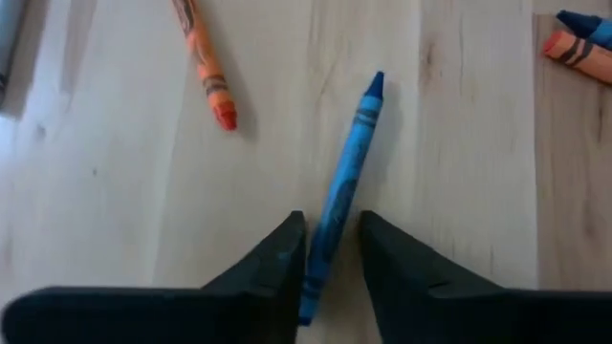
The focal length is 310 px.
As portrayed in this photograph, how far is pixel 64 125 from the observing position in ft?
0.37

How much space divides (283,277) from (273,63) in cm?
8.1

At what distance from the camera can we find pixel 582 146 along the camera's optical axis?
10.8 centimetres

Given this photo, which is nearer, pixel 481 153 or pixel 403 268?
pixel 403 268

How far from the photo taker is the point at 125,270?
0.10 metres

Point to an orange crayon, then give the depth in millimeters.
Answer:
(204, 62), 108 millimeters

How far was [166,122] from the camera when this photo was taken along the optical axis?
111mm

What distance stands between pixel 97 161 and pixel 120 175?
0.035 feet

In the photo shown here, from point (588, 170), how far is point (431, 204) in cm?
5.6

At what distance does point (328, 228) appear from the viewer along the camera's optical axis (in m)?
0.10

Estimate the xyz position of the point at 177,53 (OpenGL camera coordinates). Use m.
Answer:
(-0.049, 0.045, -0.115)

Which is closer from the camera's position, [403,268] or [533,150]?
[403,268]

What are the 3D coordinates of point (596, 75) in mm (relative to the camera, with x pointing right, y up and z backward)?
(102, 35, -109)

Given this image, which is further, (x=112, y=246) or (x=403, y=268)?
(x=112, y=246)

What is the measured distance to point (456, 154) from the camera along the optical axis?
4.26 inches

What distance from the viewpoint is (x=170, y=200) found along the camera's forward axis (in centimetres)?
10.8

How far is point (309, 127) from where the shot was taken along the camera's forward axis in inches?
4.34

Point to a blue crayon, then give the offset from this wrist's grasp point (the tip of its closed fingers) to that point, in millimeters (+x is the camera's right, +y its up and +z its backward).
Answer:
(346,177), offset (2, 18, 10)

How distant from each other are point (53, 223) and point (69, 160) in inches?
0.89
